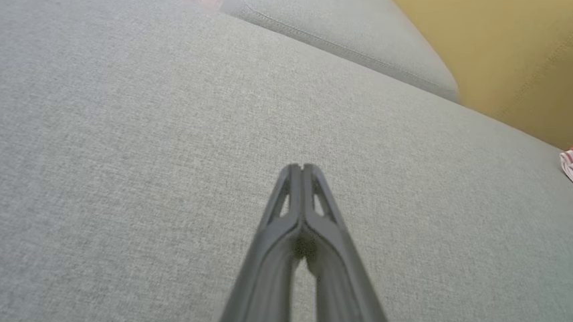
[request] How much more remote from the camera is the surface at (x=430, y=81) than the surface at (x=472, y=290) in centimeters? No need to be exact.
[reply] Approximately 47 cm.
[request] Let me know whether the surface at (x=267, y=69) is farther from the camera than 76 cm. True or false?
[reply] False.
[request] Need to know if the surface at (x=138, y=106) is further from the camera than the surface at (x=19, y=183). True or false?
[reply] True.
